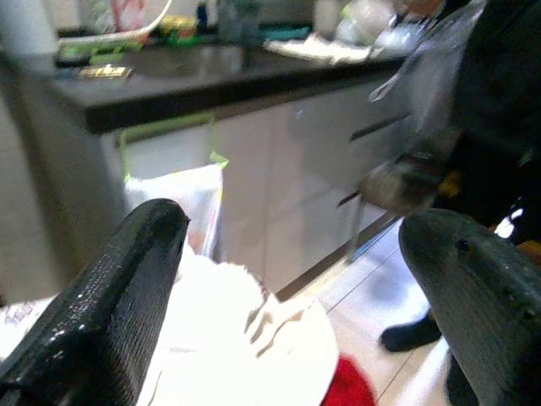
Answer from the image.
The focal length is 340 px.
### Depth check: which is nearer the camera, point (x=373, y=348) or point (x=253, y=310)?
point (x=253, y=310)

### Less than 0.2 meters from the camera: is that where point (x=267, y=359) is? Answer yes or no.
no

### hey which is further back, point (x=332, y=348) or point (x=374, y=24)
point (x=374, y=24)

